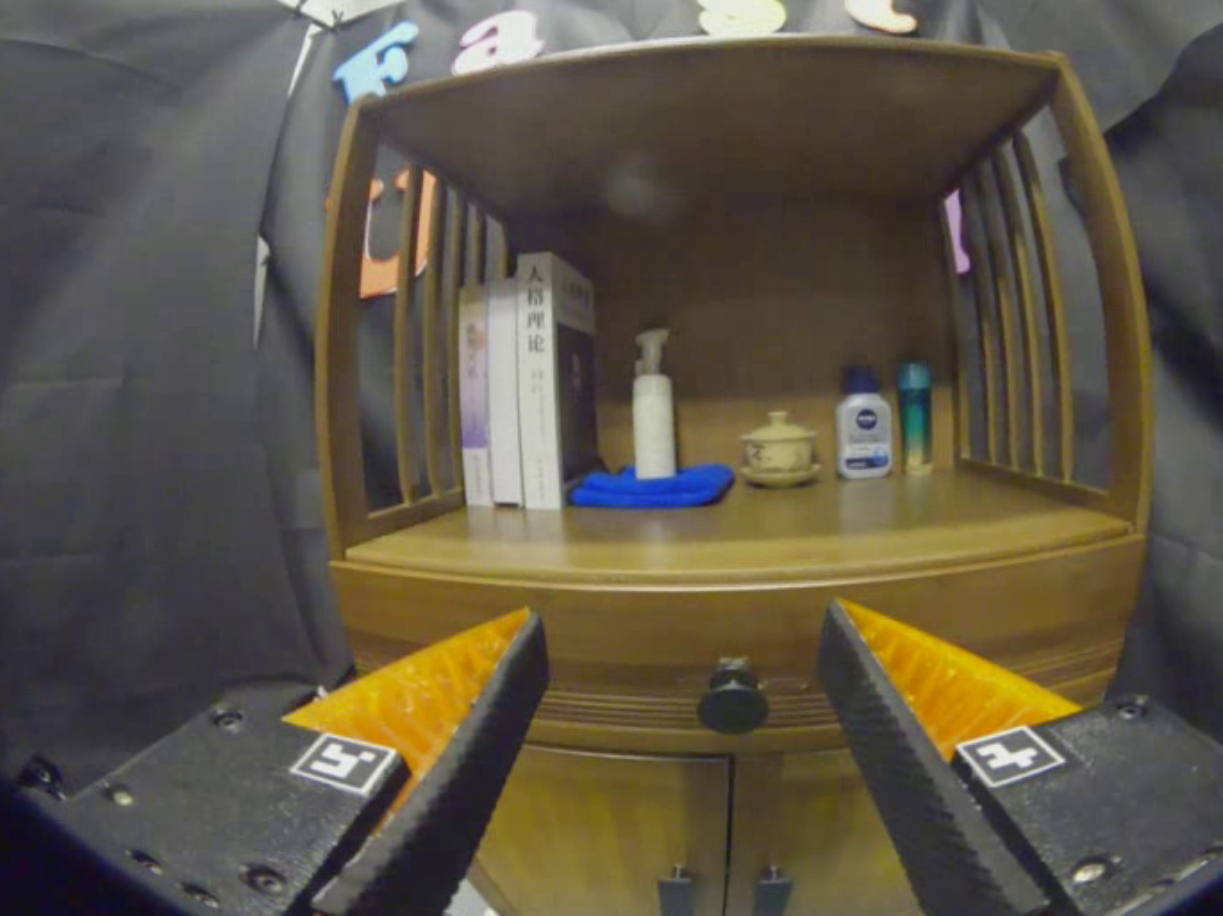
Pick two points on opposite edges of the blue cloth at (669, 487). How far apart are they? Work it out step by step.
Real span: about 14.5 cm
Edge pixels: (573, 492), (730, 484)
Apparent span = sqrt((730 - 573)^2 + (492 - 484)^2) = 157 px
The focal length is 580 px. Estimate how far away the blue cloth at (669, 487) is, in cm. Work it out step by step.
Distance from the camera = focal length * real span / apparent span = 580 * 14.5 / 157 = 53.6 cm
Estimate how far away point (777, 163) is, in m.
0.52
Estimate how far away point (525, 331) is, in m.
0.51
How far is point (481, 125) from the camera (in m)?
0.40
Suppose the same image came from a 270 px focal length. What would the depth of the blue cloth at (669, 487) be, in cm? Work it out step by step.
Distance from the camera = focal length * real span / apparent span = 270 * 14.5 / 157 = 24.9 cm
